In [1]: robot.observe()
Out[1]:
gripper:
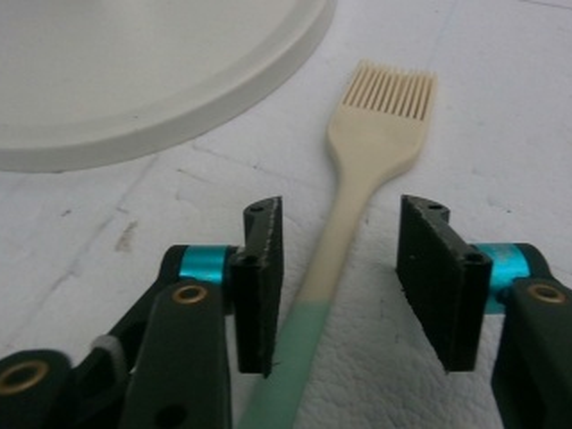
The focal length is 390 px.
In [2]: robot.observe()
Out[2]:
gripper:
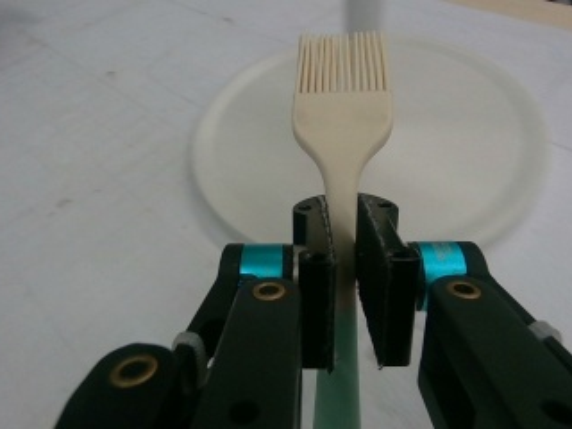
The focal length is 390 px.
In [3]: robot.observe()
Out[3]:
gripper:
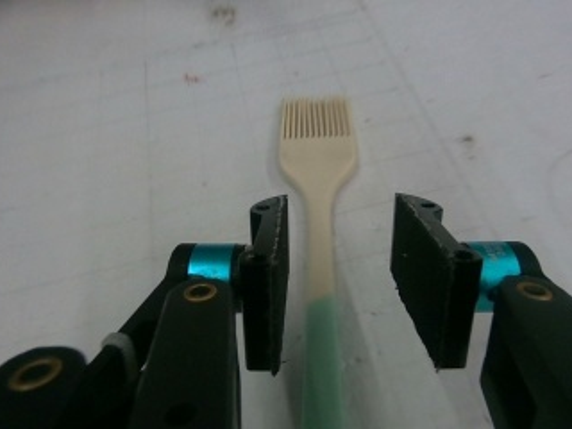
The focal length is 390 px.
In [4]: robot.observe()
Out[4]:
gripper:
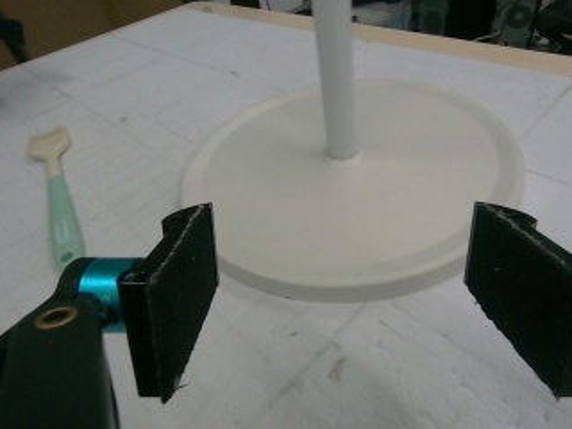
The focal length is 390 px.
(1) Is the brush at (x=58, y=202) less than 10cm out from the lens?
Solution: No.
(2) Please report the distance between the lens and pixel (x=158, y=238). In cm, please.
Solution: 23.0cm.
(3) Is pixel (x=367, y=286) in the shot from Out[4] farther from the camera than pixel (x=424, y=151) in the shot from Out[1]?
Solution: Yes.
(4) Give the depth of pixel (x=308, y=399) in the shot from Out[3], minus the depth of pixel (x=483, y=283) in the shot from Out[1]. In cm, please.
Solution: 5.3cm.
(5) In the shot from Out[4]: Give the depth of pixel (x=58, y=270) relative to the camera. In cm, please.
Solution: 22.3cm.
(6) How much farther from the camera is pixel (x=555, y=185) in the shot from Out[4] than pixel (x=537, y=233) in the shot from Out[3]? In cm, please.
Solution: 7.2cm.
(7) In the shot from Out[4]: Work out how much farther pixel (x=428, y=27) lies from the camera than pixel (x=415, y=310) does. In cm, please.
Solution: 137.8cm.
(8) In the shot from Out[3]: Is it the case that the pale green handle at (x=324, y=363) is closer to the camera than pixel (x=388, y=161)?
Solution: Yes.
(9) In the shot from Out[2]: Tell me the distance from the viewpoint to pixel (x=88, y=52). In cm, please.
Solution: 36.0cm.
